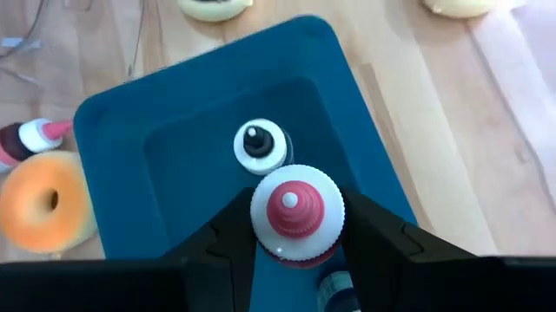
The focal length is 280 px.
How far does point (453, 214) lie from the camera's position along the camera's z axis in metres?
0.223

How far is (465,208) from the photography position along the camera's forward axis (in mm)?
223

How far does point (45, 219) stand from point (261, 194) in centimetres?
22.5

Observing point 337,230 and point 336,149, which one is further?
point 336,149

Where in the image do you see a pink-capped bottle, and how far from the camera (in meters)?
(296, 215), 0.077 meters

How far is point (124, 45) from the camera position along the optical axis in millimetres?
269

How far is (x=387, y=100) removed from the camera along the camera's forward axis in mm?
242

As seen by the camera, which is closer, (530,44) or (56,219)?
(56,219)

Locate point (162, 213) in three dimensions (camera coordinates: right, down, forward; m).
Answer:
(-0.097, 0.052, 0.240)

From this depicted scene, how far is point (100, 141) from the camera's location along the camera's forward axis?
20.2 cm

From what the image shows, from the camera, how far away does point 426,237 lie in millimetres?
66

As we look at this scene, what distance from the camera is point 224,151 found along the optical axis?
0.244 meters

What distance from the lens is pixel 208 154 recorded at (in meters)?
0.245

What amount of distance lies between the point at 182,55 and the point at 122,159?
112mm

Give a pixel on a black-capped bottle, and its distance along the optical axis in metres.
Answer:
(260, 145), 0.136 metres

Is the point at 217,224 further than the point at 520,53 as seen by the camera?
No

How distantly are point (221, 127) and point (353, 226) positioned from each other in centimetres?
18.2

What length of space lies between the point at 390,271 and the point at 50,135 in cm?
28.0

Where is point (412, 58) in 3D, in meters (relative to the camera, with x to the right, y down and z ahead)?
(0.119, -0.083, 0.246)
